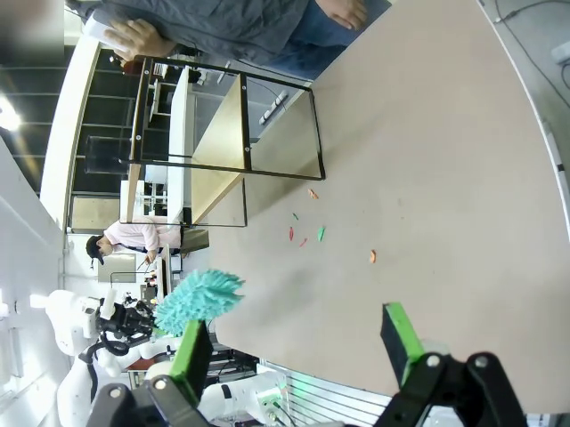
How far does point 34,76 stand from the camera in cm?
450.6

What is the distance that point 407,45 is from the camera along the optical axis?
0.403 meters

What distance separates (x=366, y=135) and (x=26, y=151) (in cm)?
632.5

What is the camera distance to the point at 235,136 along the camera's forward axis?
550 millimetres

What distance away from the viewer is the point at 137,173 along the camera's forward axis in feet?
1.629

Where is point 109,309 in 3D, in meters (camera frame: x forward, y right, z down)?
(0.680, -0.430, 0.218)

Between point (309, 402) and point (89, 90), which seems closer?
point (309, 402)

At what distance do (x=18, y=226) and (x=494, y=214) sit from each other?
4.219 metres

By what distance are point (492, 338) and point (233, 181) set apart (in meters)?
0.476

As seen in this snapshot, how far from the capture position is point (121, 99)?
5.585m

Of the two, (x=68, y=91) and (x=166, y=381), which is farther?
(x=68, y=91)

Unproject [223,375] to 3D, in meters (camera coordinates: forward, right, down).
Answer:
(2.434, -0.521, 1.306)

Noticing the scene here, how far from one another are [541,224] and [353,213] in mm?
306

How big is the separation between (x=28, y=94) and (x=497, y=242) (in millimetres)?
7108

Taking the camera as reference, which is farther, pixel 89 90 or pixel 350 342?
pixel 89 90

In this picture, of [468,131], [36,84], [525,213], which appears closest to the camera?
[525,213]

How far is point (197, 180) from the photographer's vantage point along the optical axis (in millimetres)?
808

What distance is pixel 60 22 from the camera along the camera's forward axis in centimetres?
468.1

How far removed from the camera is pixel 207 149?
72.8 cm

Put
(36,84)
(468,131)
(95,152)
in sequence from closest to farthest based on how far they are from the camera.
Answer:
(468,131), (95,152), (36,84)

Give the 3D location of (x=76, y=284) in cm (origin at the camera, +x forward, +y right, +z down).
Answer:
(494.9, -385.0, 118.5)

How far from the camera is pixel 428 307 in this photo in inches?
14.95

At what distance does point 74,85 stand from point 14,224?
3.722m
